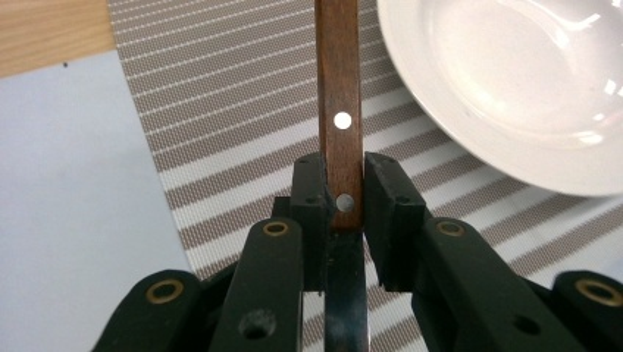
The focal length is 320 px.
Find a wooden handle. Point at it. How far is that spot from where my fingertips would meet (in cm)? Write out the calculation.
Where the fingertips would meet: at (340, 181), depth ≈ 11.2 cm
Wooden handle: at (335, 77), depth ≈ 9.3 cm
Forward = object depth − fingertip depth = 9.3 − 11.2 = -1.9 cm
Right of the fingertips ≈ -0.3 cm
Down from the fingertips ≈ -3.1 cm
Distance = √(forward² + right² + down²) = √((-1.9)² + (-0.3)² + (-3.1)²) = 3.6 cm
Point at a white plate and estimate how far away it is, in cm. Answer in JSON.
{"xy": [509, 63], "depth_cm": 21.9}
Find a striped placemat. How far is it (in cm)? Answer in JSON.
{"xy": [216, 55], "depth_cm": 20.1}
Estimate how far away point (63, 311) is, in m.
0.151
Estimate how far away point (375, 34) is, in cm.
21.9
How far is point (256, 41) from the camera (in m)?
0.207
